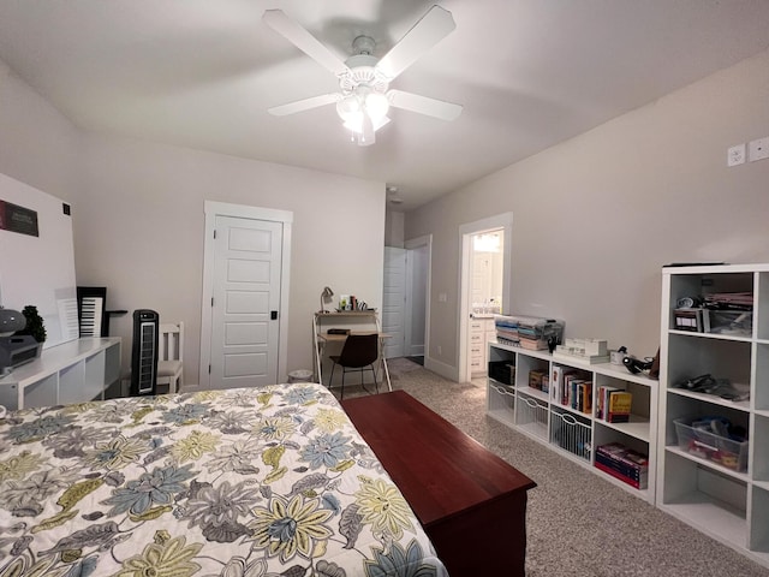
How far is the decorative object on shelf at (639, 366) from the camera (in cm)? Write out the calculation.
Edges: (623, 363), (651, 368)
Real size ≈ 19.0 cm
Apparent size = √((651 − 623)² + (368 − 363)²) = 28 px
Focal length ≈ 310 px
Depth = focal length × real size ÷ apparent size = 310 × 19.0 ÷ 28 = 210.4 cm
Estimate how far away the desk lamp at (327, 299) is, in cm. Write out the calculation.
Edges: (328, 286), (324, 312)
Real size ≈ 32.0 cm
Apparent size = √((328 − 324)² + (312 − 286)²) = 26 px
Depth = focal length × real size ÷ apparent size = 310 × 32.0 ÷ 26 = 381.5 cm
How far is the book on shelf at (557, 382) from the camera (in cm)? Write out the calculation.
Edges: (558, 365), (557, 403)
Real size ≈ 29.4 cm
Apparent size = √((558 − 557)² + (403 − 365)²) = 38 px
Depth = focal length × real size ÷ apparent size = 310 × 29.4 ÷ 38 = 239.8 cm
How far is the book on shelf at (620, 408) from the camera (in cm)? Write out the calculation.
Edges: (619, 390), (619, 423)
Real size ≈ 22.1 cm
Apparent size = 423 − 390 = 33 px
Depth = focal length × real size ÷ apparent size = 310 × 22.1 ÷ 33 = 207.6 cm
